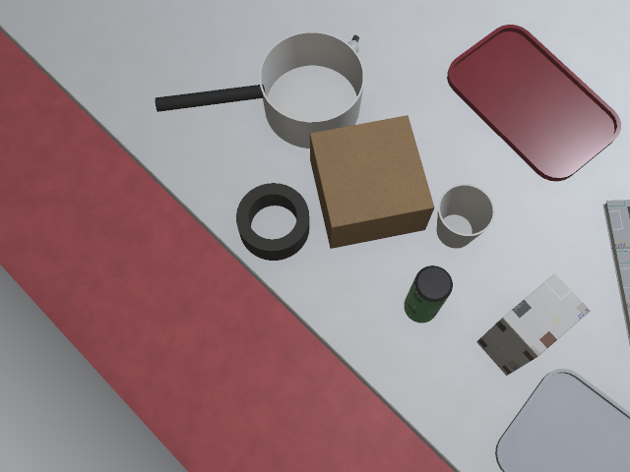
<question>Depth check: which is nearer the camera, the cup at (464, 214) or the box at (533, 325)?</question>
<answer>The box.</answer>
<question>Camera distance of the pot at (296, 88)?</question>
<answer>Around 123.3 cm.</answer>
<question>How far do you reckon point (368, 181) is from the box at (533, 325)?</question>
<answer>Around 32.0 cm.</answer>
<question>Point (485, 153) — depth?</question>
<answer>Around 119.4 cm.</answer>
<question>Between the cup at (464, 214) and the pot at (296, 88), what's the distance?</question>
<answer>Around 36.4 cm.</answer>
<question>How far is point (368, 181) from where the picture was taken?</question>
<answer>Around 107.0 cm.</answer>
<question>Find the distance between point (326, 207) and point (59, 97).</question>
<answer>Around 119.7 cm.</answer>
